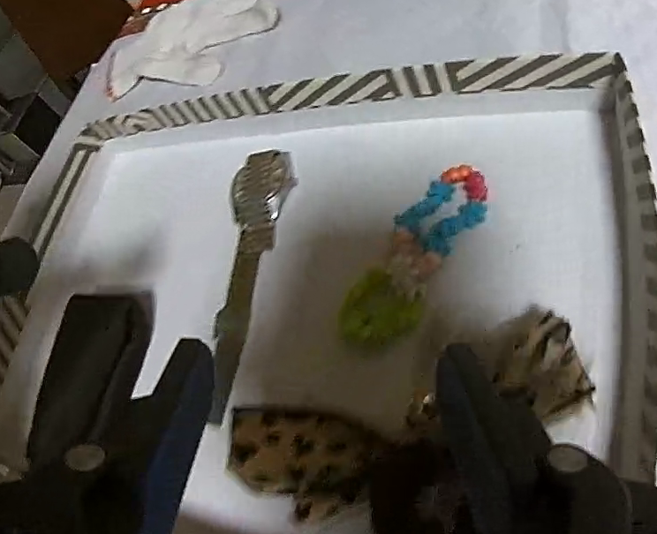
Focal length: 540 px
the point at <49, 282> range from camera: 0.312 m
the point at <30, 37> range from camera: 0.911 m
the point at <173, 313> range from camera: 0.272 m
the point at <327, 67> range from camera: 0.317 m
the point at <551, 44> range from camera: 0.257 m
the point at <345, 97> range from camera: 0.262 m
